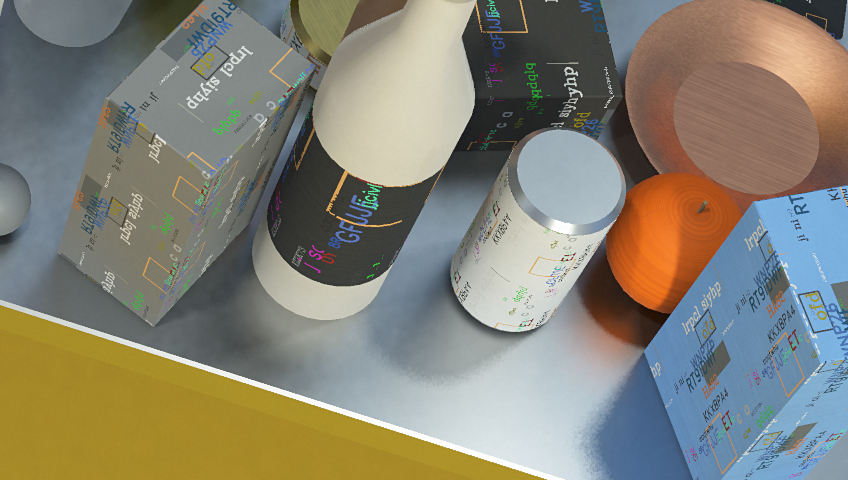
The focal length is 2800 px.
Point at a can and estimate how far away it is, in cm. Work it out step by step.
Location: (537, 228)
Endpoints: (486, 197), (587, 262)
Apparent span = √((587 - 486)² + (262 - 197)²) = 120 px
True span ≈ 6.5 cm
Distance from the camera = focal length · true span / apparent span = 2800 · 6.5 / 120 = 151.7 cm
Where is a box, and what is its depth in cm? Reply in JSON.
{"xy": [183, 156], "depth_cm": 137.8}
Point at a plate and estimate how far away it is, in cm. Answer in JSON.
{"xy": [742, 98], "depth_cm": 168.8}
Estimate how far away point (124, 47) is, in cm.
159.5
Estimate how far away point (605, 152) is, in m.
1.497
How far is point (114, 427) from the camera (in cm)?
250.1
